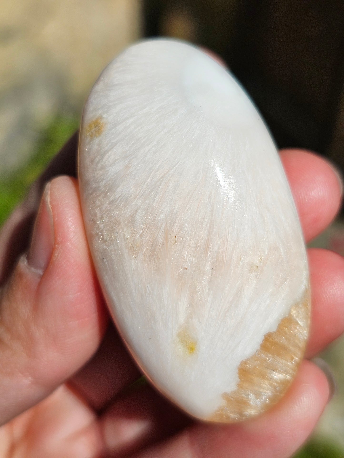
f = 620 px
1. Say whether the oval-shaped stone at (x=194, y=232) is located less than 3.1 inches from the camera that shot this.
no
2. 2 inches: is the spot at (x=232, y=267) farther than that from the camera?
yes
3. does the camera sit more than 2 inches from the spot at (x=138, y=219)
yes
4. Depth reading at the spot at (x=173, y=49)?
roughly 4.8 inches
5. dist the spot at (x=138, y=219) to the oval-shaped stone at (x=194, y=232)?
roughly 0.4 inches
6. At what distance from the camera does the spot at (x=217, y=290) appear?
roughly 4.3 inches
